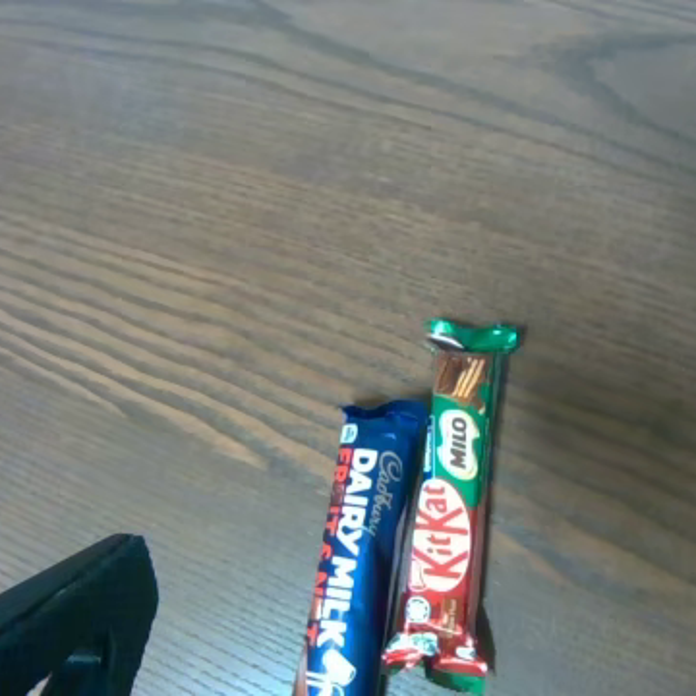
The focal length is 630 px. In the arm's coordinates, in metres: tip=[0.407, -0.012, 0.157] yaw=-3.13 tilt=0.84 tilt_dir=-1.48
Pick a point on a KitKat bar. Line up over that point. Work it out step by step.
KitKat bar: at (434, 640)
Spot straight below the gripper: (467, 587)
Offset right in the image ≈ -0.013 m
Offset up in the image ≈ -0.019 m
Image right, in the arm's axes = (cos(yaw), sin(yaw)) = (cos(-3.13), sin(-3.13)) = (-1.000, -0.012)
Image up, in the arm's axes = (-sin(yaw), cos(yaw)) = (0.012, -1.000)
Move = offset right * image right + offset up * image up = -0.013 * (-1.000, -0.012) + (-0.019) * (0.012, -1.000) = (0.013, 0.019) m
New position = tip + move = (0.407, -0.012) + (0.013, 0.019) = (0.420, 0.007) m
Length of the move = sqrt(0.013^2 + 0.019^2) = 0.023 m
Lined up already (within 0.02 m)? 0.023 >= 0.02, so no
